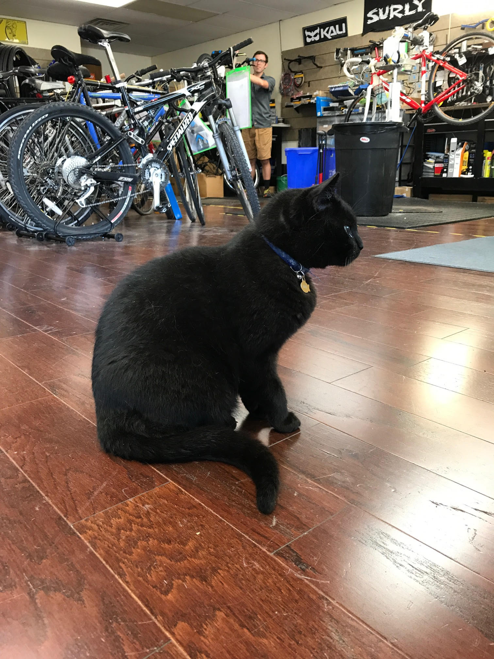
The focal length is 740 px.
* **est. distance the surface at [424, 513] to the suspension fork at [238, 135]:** 10.0ft
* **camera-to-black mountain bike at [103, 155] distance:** 14.1ft
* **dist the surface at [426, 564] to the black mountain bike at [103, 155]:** 10.2ft
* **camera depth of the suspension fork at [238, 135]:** 14.9ft
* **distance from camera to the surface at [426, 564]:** 6.5ft
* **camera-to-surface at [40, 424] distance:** 7.7ft
